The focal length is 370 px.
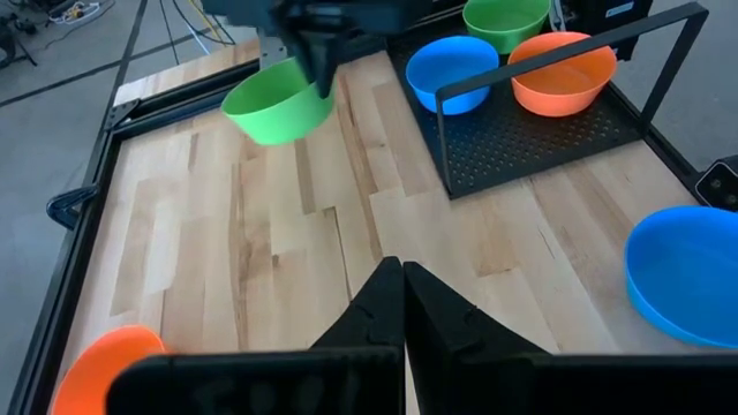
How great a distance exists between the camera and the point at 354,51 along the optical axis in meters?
0.621

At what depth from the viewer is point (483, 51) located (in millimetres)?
516

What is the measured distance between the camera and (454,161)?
459mm

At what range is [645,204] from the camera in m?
0.379

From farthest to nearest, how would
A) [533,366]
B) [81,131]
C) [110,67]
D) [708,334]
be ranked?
1. [110,67]
2. [81,131]
3. [708,334]
4. [533,366]

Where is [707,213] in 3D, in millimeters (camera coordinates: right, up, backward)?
(288, -2, -317)

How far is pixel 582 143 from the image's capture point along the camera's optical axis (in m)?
0.431

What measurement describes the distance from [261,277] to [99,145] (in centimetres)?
44.2

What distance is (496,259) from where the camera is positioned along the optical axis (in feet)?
1.265

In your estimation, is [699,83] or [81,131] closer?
[699,83]

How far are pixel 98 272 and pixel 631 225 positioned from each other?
65.2cm

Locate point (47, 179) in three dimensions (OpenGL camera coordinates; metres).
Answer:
(-1.964, 0.194, -2.236)

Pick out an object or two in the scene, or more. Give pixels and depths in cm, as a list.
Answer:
- black tray [531, 133]: 45.7 cm

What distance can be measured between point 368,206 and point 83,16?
439.4 centimetres

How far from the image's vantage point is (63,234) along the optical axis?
6.365ft

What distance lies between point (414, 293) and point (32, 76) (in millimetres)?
4204

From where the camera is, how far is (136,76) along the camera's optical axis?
2.660m

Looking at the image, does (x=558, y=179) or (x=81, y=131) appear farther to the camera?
(x=81, y=131)
